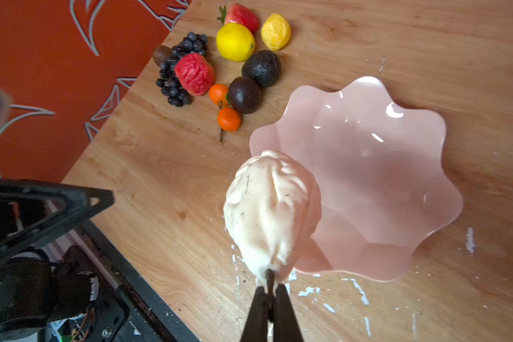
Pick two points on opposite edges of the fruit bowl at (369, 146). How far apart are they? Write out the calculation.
Real size ≈ 23.9 cm
Edge pixels: (330, 92), (400, 275)
Size in the image = √((400 − 330)² + (275 − 92)²) = 196 px
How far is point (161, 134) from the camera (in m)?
0.47
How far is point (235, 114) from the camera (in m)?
0.40
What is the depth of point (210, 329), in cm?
31.3
